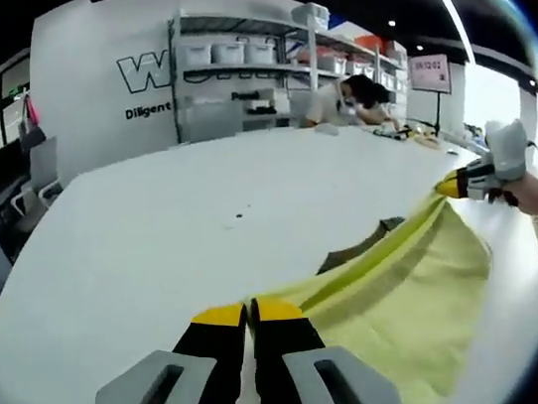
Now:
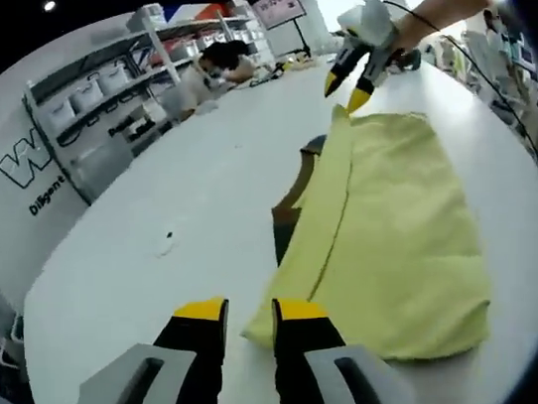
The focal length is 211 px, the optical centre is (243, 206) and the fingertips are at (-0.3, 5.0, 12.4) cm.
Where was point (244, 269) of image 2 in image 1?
[279, 282]
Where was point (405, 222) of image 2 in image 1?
[416, 333]
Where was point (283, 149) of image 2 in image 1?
[368, 209]
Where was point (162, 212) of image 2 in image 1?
[244, 193]
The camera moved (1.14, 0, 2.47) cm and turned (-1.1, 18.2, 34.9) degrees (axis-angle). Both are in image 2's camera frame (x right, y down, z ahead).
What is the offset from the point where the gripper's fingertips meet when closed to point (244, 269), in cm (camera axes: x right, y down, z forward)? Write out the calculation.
Same point in image 1: (279, 282)
Lens distortion: small
With the camera's turn undone = (279, 282) rotated by (1.1, -18.2, -34.9) degrees = (250, 262)
Parallax in y = 262 − 269 = -7 px, too small to triangulate
Estimated depth ≈ 19.2 cm
Right of the camera ≈ 0.1 cm
Down from the camera ≈ 5.9 cm
From the fingertips = (right, down, depth) − fingertips = (0.1, 5.9, 19.2) − (-0.3, 5.0, 12.4) = (0.4, 0.9, 6.8) cm
Between the fingers? no
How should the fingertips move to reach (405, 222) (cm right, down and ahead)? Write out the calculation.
Same point in image 1: (416, 333)
Lens distortion: too large to triangulate
Estimated depth ≈ 14.4 cm
Right of the camera ≈ 14.2 cm
Down from the camera ≈ 1.5 cm
From the fingertips = (right, down, depth) − fingertips = (14.2, 1.5, 14.4) − (-0.3, 5.0, 12.4) = (14.5, -3.5, 2.0) cm
Between the fingers? no
